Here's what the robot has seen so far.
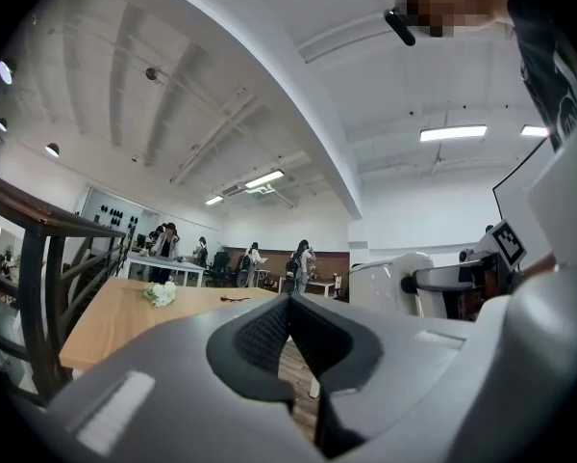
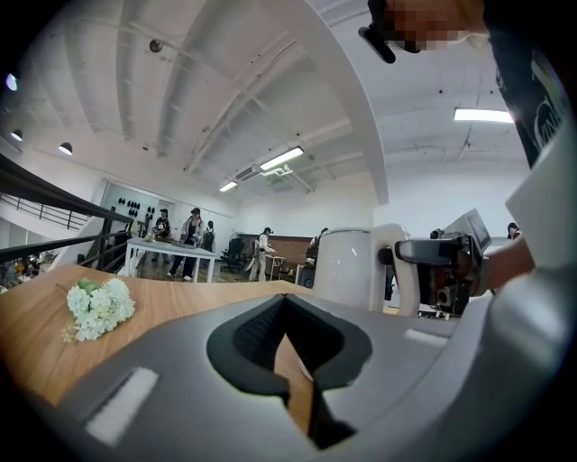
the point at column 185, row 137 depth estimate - 9.9 ft
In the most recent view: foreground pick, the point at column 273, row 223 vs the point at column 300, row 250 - The point at column 300, row 250
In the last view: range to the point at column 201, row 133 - 9.4 ft
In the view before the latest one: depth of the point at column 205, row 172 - 14.5 ft
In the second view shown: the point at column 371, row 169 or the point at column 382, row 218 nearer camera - The point at column 371, row 169
